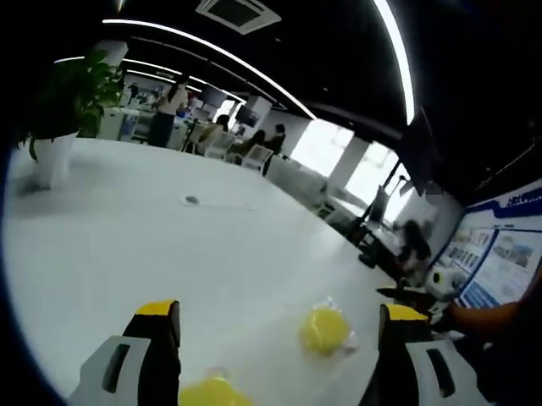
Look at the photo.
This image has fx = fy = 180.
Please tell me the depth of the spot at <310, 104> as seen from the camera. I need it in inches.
156.8
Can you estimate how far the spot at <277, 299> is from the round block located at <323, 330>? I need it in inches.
4.2
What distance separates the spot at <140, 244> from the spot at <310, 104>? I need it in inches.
194.4
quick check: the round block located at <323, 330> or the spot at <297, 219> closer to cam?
round block located at <323, 330>
